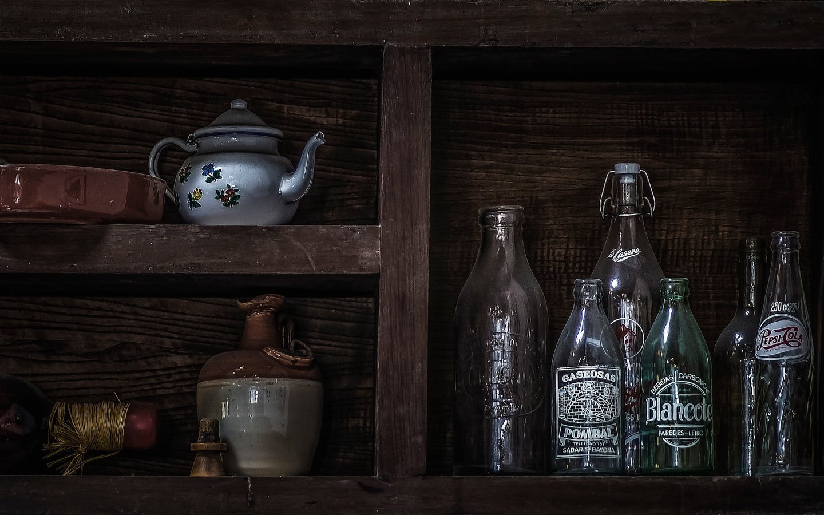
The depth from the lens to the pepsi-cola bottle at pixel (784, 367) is 148.0 centimetres.
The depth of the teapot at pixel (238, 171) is 150.2 centimetres.
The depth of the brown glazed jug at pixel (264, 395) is 147.5 centimetres.
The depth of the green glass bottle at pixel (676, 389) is 146.5 centimetres.
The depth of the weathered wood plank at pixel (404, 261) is 145.3 centimetres.
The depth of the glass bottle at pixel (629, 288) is 154.2 centimetres.
